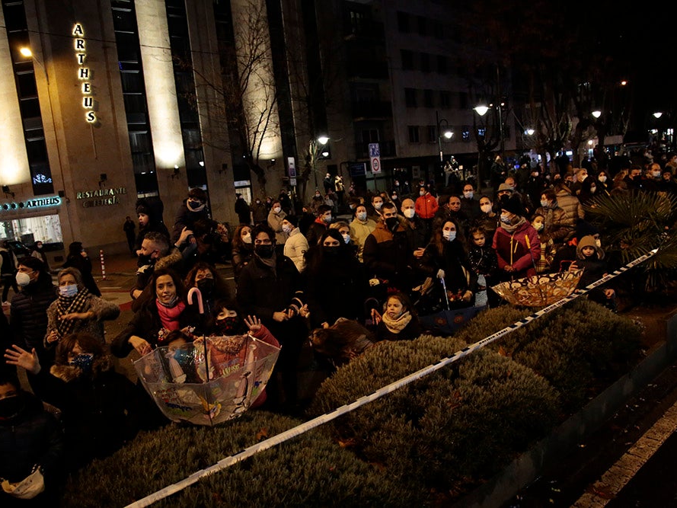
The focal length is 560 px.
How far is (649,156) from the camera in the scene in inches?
1117

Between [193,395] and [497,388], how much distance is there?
7.19 ft

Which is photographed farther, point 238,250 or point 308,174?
point 308,174

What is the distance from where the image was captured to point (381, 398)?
154 inches

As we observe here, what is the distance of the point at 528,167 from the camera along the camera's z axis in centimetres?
2114

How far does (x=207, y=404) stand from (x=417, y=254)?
4.57m

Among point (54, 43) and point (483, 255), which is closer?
point (483, 255)

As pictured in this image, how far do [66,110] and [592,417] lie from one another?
26.8 m

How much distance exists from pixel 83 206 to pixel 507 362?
85.3 ft

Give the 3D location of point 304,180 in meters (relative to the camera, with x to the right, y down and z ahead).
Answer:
(-1.69, -3.73, 28.06)

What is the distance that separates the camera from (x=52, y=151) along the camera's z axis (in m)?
25.9

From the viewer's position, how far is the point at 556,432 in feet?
14.3

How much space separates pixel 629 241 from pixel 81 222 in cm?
2489

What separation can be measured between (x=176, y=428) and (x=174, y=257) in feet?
9.58

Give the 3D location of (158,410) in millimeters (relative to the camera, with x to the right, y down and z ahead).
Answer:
(-1271, 1109, 3907)

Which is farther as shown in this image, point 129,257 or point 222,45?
point 222,45

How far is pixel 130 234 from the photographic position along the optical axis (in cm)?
2377

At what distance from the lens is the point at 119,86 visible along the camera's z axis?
27003mm

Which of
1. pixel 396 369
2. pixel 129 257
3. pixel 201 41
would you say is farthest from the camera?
pixel 201 41

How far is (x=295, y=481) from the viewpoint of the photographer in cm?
298

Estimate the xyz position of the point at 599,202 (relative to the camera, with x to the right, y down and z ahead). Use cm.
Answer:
(377, -74, 814)

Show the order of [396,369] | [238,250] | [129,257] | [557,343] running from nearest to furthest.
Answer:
1. [396,369]
2. [557,343]
3. [238,250]
4. [129,257]

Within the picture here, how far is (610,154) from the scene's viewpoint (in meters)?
56.0
